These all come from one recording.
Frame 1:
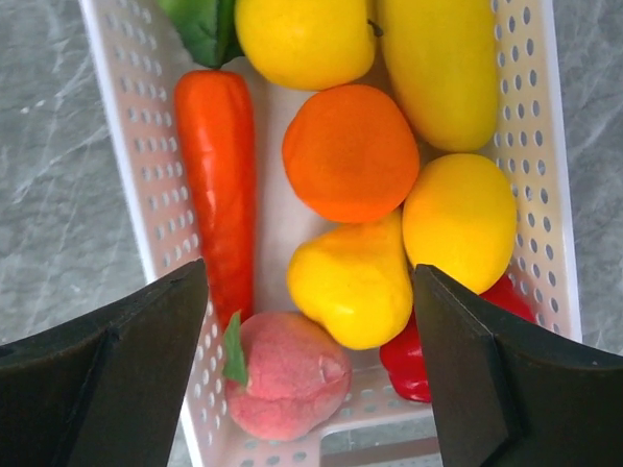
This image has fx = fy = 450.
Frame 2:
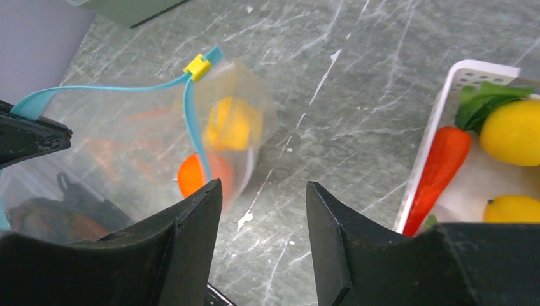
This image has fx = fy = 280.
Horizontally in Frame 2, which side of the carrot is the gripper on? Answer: left
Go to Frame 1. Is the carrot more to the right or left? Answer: left
